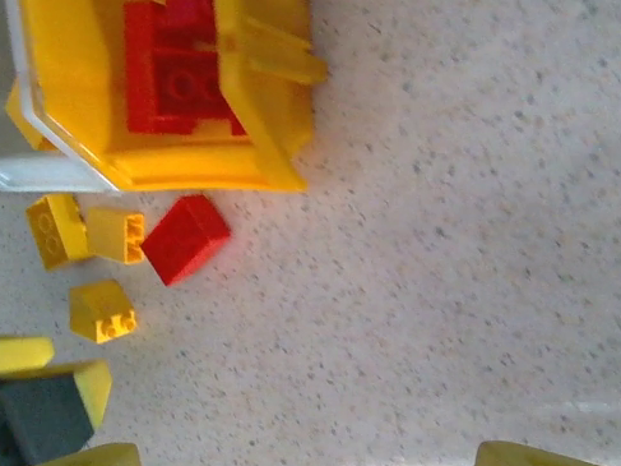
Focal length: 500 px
Figure out the length of the red studded plastic brick at column 193, row 230. No need to be exact.
=> Approximately 52 mm
How broad is the red studded plastic brick at column 193, row 230? No need to be exact.
=> Approximately 34 mm
From the camera, how far is the yellow container at column 69, row 10? No need to be exact.
=> Approximately 239 mm
